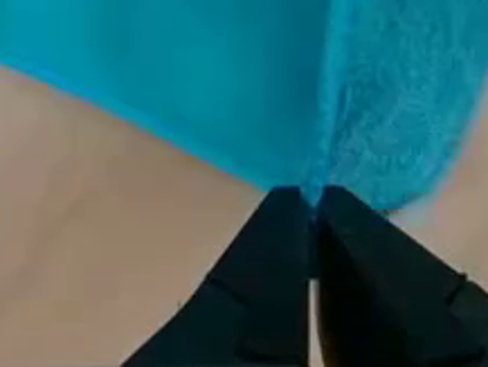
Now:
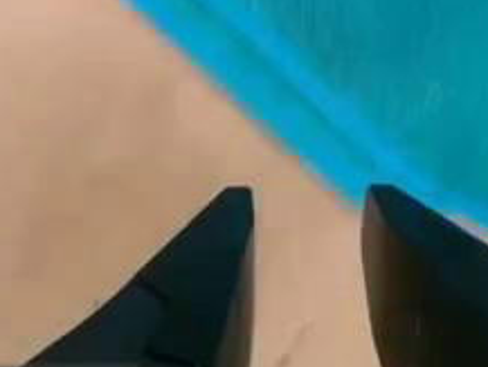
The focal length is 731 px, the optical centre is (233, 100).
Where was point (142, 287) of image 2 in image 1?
on the gripper
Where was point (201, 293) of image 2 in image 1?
on the gripper
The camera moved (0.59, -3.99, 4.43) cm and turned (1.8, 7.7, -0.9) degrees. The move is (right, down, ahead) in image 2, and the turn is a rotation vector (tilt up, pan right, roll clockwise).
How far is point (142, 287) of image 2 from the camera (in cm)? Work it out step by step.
Same point in image 1: it moves with the camera, so can't triangulate
Depth ≈ 7.2 cm
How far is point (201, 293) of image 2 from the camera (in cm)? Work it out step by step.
Same point in image 1: it moves with the camera, so can't triangulate
Depth ≈ 7.1 cm
